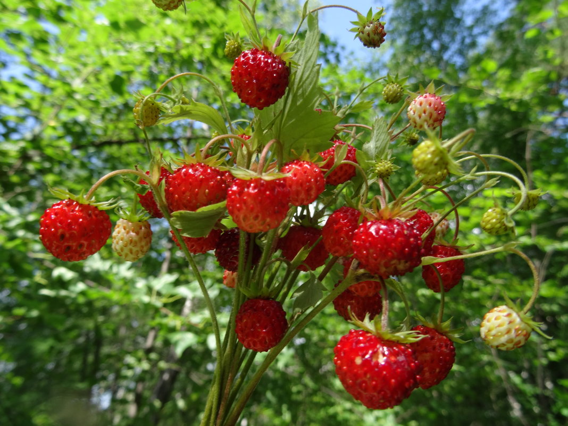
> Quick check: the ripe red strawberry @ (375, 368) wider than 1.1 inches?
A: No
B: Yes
A
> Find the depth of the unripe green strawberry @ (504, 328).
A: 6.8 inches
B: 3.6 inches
B
